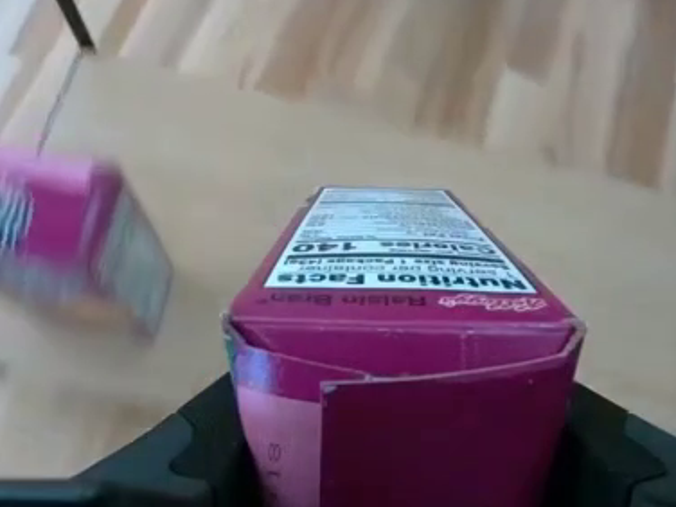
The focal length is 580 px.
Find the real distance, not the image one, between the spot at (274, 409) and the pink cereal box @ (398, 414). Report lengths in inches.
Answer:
approximately 0.5in
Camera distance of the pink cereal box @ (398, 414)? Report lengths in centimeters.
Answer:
approximately 6.2cm
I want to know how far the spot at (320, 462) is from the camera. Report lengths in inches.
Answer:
approximately 2.5in
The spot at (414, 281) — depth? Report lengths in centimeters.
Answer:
approximately 7.5cm
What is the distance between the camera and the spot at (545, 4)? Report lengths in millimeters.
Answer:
approximately 472mm
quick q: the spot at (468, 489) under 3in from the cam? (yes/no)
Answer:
yes
